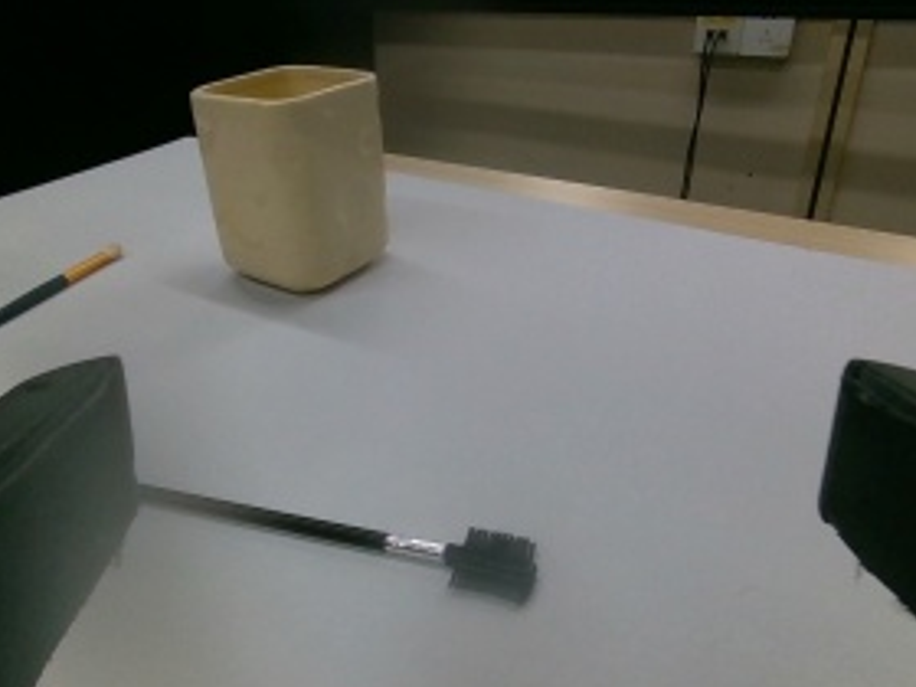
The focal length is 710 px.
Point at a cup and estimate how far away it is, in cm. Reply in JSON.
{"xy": [289, 129], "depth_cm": 35.1}
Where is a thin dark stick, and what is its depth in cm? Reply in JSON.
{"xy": [106, 256], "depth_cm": 46.2}
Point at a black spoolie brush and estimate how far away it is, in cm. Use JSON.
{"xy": [492, 564], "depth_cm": 22.4}
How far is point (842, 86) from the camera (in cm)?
125.8
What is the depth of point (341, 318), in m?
0.379
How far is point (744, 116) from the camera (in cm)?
136.0
